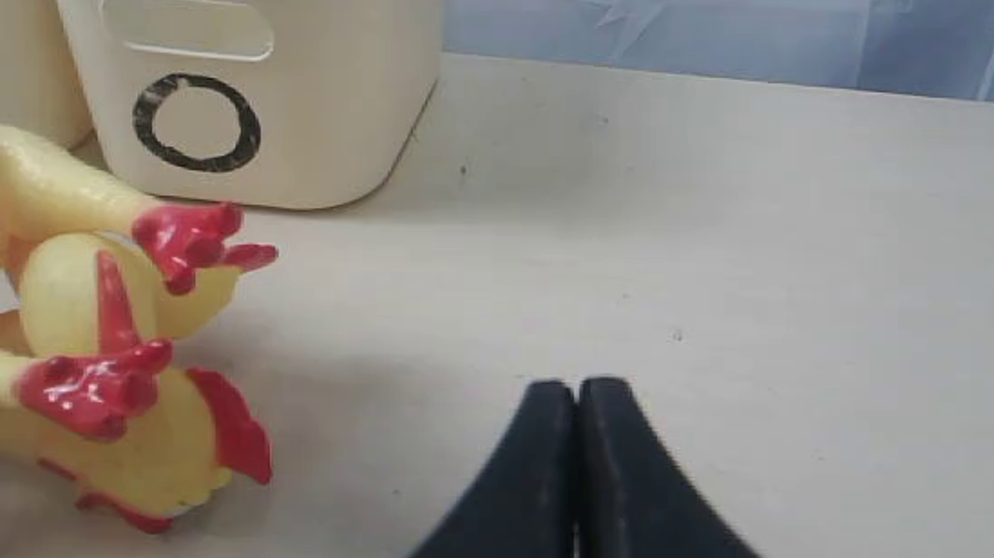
The forward distance from the fingertips along the approach axis to the small rubber chicken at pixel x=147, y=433 is 15.0 centimetres.
I need to move sideways to line up with the small rubber chicken, and the move is 13.8 centimetres to the left.
